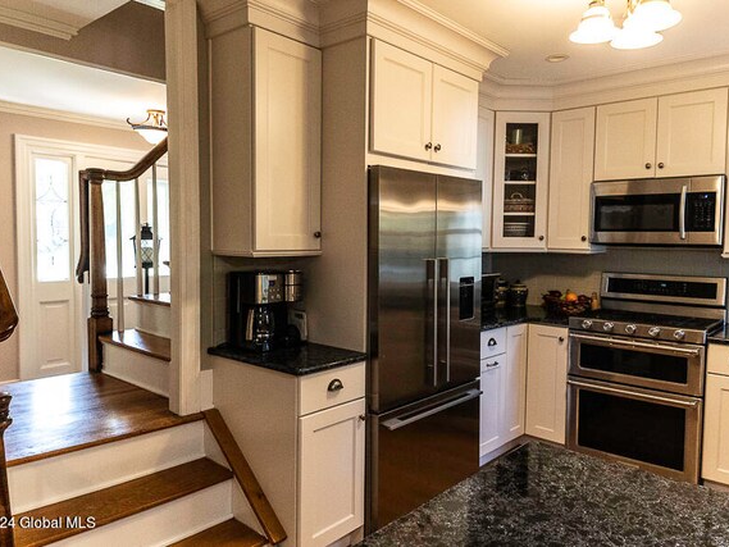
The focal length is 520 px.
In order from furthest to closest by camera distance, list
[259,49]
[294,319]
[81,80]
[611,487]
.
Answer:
[81,80] → [294,319] → [259,49] → [611,487]

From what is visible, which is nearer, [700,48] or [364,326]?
[364,326]

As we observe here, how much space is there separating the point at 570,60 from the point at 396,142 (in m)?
1.49

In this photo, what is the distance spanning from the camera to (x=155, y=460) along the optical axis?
2425 millimetres

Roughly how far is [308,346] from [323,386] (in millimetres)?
391

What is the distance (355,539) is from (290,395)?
0.86 meters

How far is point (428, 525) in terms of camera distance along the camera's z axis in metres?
1.02

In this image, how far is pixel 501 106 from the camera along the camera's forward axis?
3794 millimetres

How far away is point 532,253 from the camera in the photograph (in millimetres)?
4103

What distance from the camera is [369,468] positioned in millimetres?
2477

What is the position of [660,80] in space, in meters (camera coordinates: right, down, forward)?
(1.91, -1.25, 3.34)

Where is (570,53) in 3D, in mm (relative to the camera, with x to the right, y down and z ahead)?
(1232, -1316, 3105)

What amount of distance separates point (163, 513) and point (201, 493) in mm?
180

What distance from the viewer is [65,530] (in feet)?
6.34

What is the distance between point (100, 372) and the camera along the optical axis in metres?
3.38

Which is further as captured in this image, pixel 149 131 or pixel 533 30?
pixel 149 131

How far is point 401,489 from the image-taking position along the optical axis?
256 centimetres

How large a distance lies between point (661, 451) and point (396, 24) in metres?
2.85

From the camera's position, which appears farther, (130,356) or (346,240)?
(130,356)

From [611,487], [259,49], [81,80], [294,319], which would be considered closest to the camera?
[611,487]

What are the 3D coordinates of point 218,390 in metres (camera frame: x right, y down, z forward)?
(-0.72, 0.58, 2.61)

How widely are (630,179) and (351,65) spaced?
83.6 inches

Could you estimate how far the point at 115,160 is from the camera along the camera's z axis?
18.0 ft
